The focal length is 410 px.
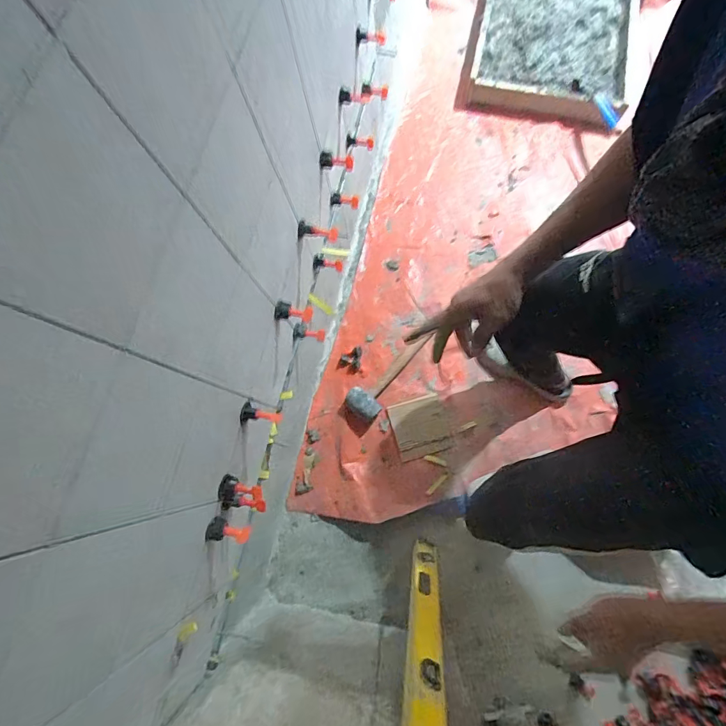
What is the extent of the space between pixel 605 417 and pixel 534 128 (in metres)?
0.987

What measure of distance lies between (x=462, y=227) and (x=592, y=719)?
132.1 cm

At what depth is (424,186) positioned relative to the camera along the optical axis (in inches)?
51.29

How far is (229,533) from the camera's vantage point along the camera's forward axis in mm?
608

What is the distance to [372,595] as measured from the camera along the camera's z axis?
1050 mm

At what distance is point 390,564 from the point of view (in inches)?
42.46

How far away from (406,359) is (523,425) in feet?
1.206

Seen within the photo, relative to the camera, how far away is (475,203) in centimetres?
126.9

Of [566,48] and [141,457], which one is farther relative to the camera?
[566,48]

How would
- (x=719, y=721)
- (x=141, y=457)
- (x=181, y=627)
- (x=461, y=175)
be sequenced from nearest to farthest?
(x=141, y=457) < (x=181, y=627) < (x=719, y=721) < (x=461, y=175)

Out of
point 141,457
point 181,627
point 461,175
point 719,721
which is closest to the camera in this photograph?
point 141,457

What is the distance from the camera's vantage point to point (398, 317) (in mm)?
1205

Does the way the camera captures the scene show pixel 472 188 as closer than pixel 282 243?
No

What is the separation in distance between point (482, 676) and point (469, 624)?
110mm

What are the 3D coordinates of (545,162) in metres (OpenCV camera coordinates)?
(0.623, -0.685, 1.293)

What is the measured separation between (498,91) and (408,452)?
1.226 m

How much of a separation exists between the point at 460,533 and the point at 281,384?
2.196 feet

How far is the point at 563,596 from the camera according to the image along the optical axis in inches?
41.87

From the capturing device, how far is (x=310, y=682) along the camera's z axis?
0.738 meters

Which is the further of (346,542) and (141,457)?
(346,542)

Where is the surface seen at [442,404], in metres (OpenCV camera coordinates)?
(0.229, 0.111, 1.133)

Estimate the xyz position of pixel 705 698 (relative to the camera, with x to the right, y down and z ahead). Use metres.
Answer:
(0.809, 0.784, 0.952)

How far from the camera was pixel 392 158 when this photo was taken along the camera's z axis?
4.342 feet
